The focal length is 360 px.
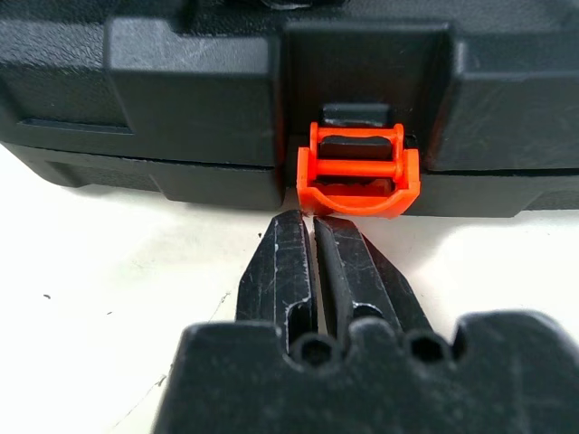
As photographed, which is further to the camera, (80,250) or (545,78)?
(80,250)

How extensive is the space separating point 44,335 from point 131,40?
0.285ft

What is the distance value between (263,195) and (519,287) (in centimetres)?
7.9

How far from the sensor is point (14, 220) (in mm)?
122

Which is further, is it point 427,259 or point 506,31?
point 427,259

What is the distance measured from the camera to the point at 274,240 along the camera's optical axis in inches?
3.26

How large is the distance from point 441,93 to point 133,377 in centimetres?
10.5

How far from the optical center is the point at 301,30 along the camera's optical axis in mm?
76

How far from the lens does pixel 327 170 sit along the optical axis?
83mm

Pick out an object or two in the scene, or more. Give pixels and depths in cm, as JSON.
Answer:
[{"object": "orange latch", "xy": [359, 173], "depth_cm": 8.2}]

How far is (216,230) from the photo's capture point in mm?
117

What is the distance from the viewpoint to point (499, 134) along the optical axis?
0.262 ft

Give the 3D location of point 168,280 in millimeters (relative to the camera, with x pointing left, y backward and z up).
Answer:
(37, -110, -21)

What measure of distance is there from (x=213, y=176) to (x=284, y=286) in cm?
4.6

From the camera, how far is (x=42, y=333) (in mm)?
103

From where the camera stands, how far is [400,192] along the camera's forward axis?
0.279 feet

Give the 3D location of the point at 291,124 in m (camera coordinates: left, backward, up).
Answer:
(-0.001, -0.094, 0.023)

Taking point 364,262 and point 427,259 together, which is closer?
point 364,262
